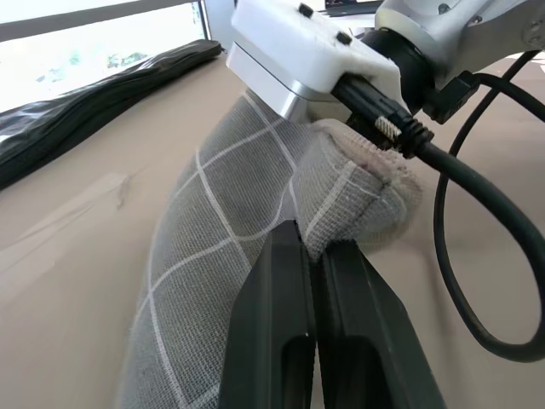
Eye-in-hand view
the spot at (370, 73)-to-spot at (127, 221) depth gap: 5.6 in.
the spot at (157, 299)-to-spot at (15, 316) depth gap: 3.3 in.
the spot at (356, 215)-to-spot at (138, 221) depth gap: 6.7 in.
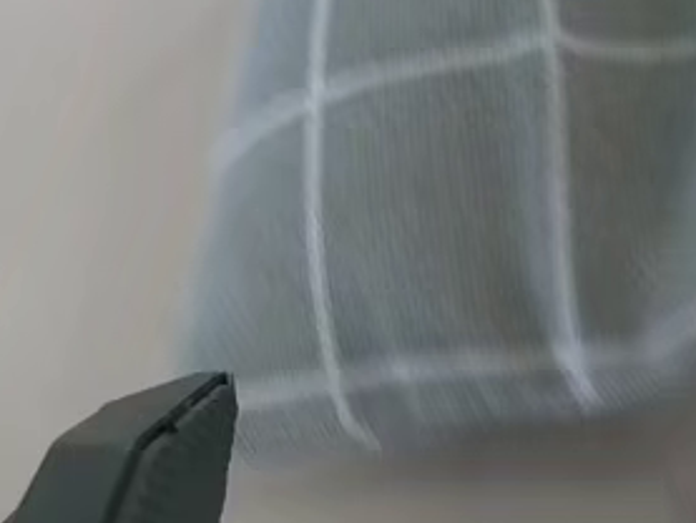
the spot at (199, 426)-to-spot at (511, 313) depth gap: 1.0 in.
